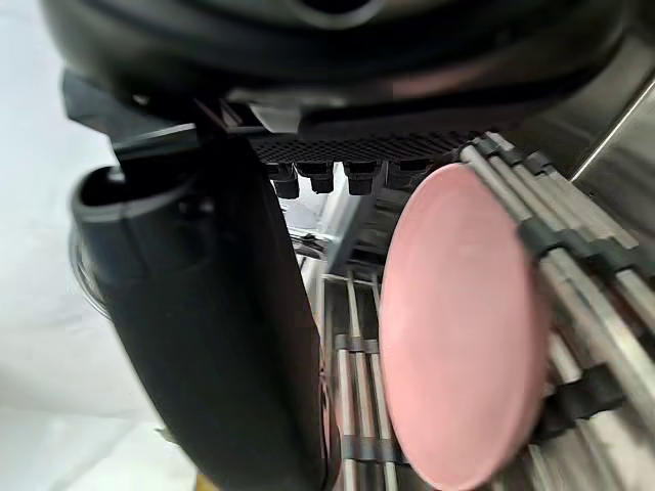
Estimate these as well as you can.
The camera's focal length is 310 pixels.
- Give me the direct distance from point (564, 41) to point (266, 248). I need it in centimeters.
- Around 5.2 centimeters
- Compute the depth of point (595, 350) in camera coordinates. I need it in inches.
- Around 4.0 inches
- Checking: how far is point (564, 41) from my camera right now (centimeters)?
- Around 4.0 centimeters
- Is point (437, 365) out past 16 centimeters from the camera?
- Yes
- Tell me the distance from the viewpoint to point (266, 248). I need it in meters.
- Around 0.055 meters
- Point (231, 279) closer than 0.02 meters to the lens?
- No
